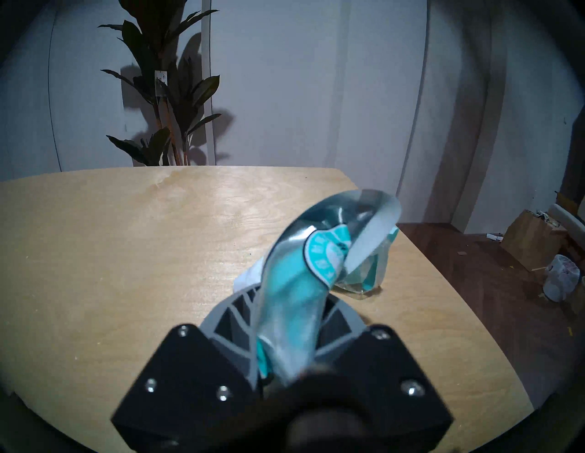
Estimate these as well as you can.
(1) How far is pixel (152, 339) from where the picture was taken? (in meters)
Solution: 0.120 meters
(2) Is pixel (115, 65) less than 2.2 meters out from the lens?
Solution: yes
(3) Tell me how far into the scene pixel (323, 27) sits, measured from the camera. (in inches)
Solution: 46.7 inches
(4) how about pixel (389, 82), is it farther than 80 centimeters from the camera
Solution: yes
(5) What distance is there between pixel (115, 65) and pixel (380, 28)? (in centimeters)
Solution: 164.7 centimeters
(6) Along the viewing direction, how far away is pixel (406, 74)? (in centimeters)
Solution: 119.2 centimeters
